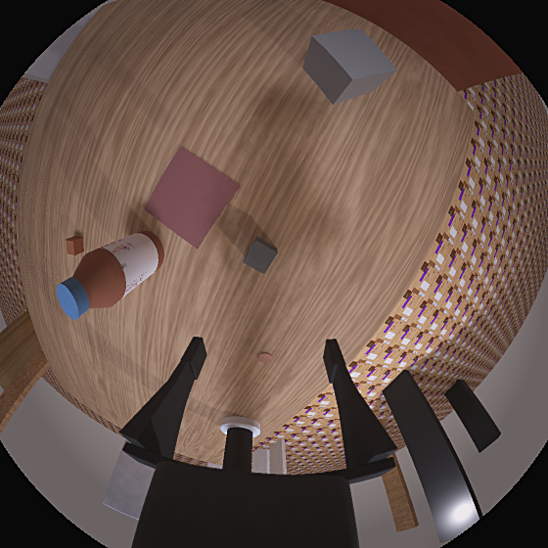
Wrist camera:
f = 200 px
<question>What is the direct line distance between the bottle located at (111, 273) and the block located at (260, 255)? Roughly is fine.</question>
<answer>about 14 cm</answer>
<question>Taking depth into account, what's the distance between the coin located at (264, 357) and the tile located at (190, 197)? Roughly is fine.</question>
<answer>about 23 cm</answer>
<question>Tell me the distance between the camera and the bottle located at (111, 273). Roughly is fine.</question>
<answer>about 12 cm</answer>
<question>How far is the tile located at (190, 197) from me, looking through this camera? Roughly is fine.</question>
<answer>about 19 cm</answer>
